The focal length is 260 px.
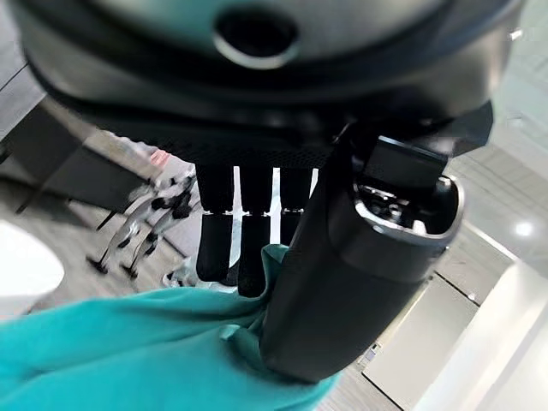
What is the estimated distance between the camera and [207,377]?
4.27 inches

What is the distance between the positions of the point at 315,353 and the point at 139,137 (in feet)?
0.276

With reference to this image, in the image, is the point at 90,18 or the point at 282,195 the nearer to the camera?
the point at 90,18

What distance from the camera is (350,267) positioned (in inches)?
2.58

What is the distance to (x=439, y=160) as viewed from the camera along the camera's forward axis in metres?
0.068

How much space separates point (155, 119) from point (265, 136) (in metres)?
0.027

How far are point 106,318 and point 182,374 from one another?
0.051 meters

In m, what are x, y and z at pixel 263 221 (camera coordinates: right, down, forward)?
(-0.014, 0.003, 0.152)

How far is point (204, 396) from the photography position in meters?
0.107

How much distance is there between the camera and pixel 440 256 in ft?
0.217

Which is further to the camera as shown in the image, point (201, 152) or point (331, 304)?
point (201, 152)

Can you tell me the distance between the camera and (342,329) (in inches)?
3.05

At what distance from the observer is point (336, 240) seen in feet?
0.212

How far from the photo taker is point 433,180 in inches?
2.84

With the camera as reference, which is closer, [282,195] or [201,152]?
[201,152]

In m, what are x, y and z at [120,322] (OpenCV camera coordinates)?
(-0.082, 0.052, 0.127)

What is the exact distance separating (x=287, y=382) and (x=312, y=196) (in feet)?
0.258

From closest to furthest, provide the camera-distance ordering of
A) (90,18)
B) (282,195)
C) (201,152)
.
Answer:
1. (90,18)
2. (201,152)
3. (282,195)

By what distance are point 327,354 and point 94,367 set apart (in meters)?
0.102

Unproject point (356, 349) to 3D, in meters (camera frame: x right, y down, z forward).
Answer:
(0.022, 0.043, 0.083)

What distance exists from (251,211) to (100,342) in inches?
3.77

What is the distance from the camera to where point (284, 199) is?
140mm

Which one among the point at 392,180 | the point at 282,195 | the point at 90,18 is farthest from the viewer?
the point at 282,195
